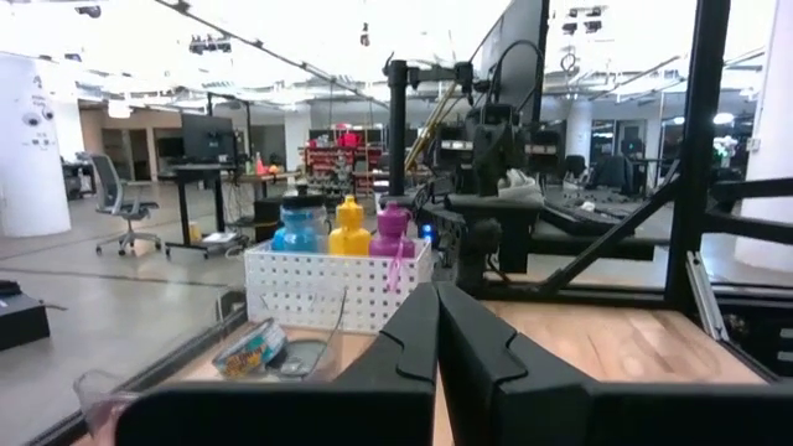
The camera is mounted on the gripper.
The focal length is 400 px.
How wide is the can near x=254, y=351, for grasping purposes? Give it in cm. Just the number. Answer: 4.1
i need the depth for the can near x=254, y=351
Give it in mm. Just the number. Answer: 448
